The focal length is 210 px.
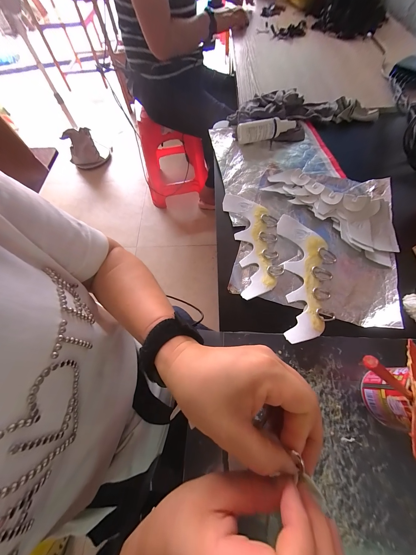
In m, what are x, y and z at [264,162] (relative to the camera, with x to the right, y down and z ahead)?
(0.124, -0.255, 0.454)

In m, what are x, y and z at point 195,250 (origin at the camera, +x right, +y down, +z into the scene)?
(-0.078, -0.166, 1.248)

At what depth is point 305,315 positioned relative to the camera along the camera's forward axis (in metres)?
0.296

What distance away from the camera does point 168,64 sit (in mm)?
761

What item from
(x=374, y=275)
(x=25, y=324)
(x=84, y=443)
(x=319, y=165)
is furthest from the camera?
(x=319, y=165)

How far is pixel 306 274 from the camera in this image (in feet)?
1.064

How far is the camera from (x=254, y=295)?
30.5 cm

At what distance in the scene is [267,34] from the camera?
0.772 m

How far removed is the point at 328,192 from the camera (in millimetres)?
380

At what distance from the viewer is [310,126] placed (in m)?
0.500

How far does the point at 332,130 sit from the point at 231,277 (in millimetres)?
486

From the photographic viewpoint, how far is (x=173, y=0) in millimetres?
619

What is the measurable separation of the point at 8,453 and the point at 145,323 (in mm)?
112

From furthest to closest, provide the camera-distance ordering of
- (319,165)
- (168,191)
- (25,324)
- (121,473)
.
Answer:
(168,191) → (319,165) → (121,473) → (25,324)

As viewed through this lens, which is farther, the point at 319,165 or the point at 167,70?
the point at 167,70

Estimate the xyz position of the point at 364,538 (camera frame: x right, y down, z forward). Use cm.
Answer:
(15.4, 25.6, 20.2)

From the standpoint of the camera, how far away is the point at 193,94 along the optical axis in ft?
3.013

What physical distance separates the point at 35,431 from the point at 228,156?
52.2cm

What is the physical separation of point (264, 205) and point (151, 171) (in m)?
1.069

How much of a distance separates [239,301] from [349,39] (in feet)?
3.531

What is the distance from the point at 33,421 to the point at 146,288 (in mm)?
136

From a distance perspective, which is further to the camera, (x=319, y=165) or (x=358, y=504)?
(x=319, y=165)
